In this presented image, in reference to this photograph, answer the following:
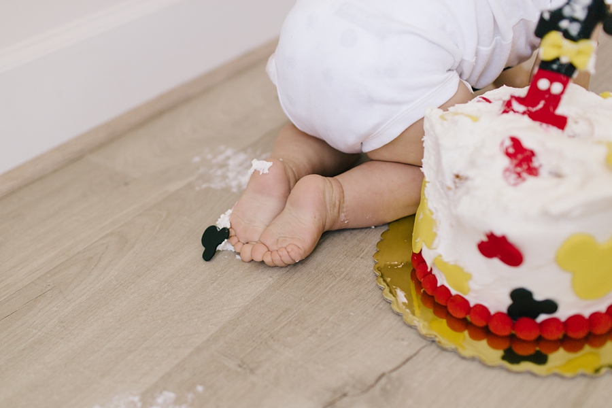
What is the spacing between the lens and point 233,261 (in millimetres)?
824

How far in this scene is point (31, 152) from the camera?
1086mm

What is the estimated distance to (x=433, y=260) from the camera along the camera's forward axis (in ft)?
2.29

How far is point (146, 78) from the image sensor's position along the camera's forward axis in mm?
1236

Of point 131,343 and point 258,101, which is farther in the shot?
point 258,101

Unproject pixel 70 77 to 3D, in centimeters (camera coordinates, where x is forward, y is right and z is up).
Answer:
(111, -45, 24)

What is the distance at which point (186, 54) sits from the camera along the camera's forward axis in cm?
129

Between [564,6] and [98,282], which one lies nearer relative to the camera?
[564,6]

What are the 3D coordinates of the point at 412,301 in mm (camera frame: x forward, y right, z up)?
(714, 131, -120)

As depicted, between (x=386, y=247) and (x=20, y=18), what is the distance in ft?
2.53

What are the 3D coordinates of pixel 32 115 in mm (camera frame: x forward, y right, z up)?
(1071, -503, 162)

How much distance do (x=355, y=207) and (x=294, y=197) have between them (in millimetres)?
89

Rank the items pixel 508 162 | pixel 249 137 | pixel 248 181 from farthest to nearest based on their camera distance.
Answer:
pixel 249 137
pixel 248 181
pixel 508 162

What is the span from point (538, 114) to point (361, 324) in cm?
31

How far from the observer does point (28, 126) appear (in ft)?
3.51

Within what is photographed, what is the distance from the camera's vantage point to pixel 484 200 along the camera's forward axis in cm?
60

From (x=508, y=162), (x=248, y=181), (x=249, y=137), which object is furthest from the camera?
(x=249, y=137)

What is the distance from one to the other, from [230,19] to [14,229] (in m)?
0.69

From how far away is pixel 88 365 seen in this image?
0.69 meters

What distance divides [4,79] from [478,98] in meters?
0.81

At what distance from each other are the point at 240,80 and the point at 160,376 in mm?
838

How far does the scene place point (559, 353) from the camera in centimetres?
63
